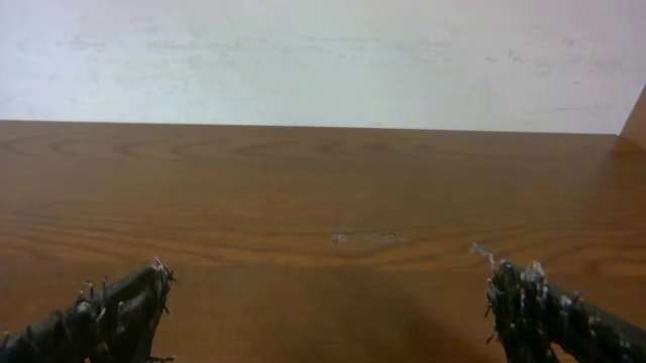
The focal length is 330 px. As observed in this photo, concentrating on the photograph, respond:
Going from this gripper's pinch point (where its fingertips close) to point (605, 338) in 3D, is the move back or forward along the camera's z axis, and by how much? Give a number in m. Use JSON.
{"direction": "back", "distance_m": 0.035}

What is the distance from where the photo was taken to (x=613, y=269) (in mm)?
318

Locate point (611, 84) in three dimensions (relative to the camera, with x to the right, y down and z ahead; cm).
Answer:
(49.7, -16.4, 55.4)

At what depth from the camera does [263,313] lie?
0.27m

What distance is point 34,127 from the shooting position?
0.59 m

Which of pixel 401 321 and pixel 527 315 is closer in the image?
pixel 527 315

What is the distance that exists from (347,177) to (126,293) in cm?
38.8

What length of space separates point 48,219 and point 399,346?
0.40 meters

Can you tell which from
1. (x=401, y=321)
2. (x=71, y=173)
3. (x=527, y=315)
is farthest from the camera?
(x=71, y=173)

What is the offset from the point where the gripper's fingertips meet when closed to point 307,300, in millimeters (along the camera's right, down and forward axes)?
(-11, 70, 190)

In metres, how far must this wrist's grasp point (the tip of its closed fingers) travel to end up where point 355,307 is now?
0.20

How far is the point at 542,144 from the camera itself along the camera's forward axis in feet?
1.82

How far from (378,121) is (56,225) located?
490mm

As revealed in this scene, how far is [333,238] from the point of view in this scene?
1.155ft

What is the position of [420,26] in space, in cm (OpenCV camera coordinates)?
(15.9, -24.3, 51.6)

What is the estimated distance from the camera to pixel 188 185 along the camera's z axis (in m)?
0.43

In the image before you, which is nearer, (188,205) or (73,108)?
(188,205)

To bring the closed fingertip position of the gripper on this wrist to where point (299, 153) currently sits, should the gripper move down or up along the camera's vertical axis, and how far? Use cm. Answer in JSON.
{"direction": "up", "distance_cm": 7.6}

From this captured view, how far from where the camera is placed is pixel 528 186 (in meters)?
0.44

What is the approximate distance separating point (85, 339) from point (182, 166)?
444mm

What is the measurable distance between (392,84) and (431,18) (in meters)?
0.11

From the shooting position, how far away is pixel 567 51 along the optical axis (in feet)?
1.74

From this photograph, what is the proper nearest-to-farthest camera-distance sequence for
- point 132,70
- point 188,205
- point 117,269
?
point 117,269
point 188,205
point 132,70

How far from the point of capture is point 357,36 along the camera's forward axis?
0.53 metres

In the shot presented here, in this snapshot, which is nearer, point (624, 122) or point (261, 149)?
point (261, 149)

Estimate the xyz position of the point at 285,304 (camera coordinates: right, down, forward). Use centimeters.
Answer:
(-3.0, 10.7, 28.1)

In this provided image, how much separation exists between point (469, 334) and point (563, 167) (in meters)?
0.36
